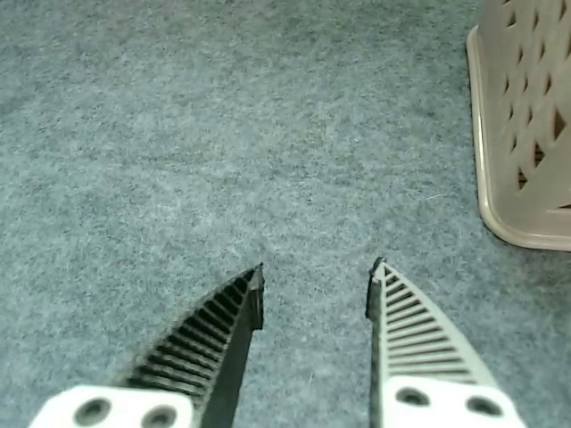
- How far does the camera sit from the spot at (459, 399), in centimeters? Reply in plain English.
- Relative to the camera, the spot at (459, 399) sits at a depth of 7.3 centimetres.
- camera distance: the spot at (260, 405) less than the spot at (450, 170)? True or false?
- true
- Looking at this photo, what's the depth of the spot at (406, 384), in centimeters? Reply in plain English.
- From the viewpoint of this photo, the spot at (406, 384) is 7.7 centimetres away.
- Tell me how far into the scene the spot at (273, 74) sits, measured from the camera. (in centimeters) Reply in plain English.
- From the viewpoint of this photo, the spot at (273, 74) is 24.2 centimetres away.
